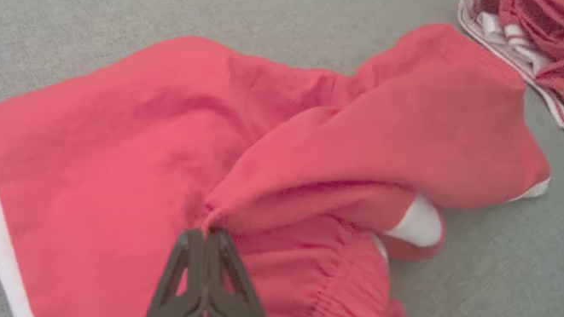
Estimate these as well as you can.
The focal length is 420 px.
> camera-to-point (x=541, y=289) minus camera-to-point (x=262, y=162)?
Depth difference is 10.0 cm.
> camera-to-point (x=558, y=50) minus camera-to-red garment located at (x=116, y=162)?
Depth difference is 19.8 cm.
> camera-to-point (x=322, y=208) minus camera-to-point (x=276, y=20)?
Depth difference is -17.2 cm.
